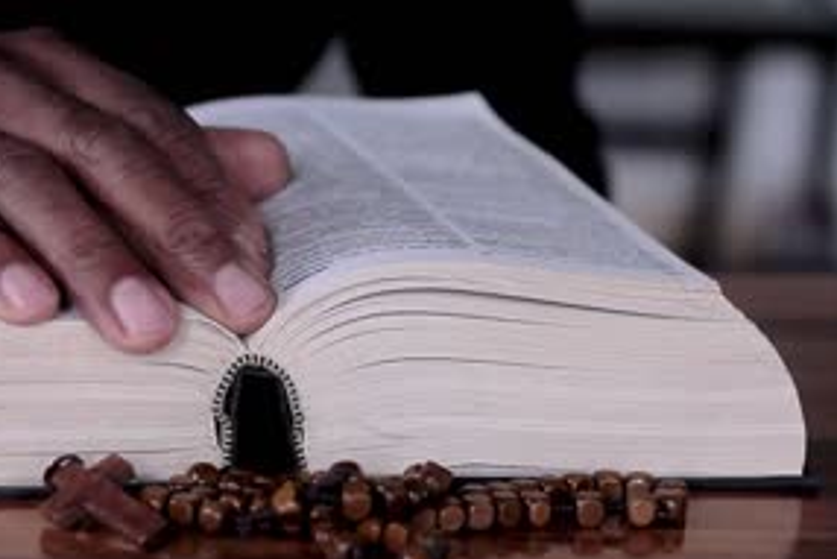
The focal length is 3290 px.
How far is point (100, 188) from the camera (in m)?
0.863
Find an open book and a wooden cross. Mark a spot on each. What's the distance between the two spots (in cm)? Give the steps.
Open book: pixel (338, 367), depth ≈ 81.5 cm
Wooden cross: pixel (100, 499), depth ≈ 77.7 cm
Gap across the image ≈ 6.4 cm
Depth gap = 81.5 - 77.7 = 3.8 cm
Total distance = sqrt(gap across the image^2 + depth gap^2) = sqrt(6.4^2 + 3.8^2) = 7.4 cm
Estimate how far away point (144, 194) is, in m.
0.852
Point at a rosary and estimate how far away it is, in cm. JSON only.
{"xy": [352, 507], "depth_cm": 77.3}
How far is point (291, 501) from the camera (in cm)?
77.4
